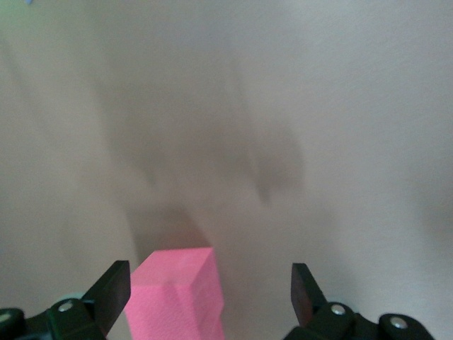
1. Report the pink block's offset above or below the gripper's aim line in the gripper's frame.
[a] 3.0 cm down [b] 3.0 cm up
a
2. How far ahead of the fingertips is the pink block, measured along the gripper's pointing direction?
[a] 3.4 cm [b] 2.3 cm
b
3. From the jaws, how far left or right is the pink block?
[a] 2.7 cm to the left [b] 2.7 cm to the right
a
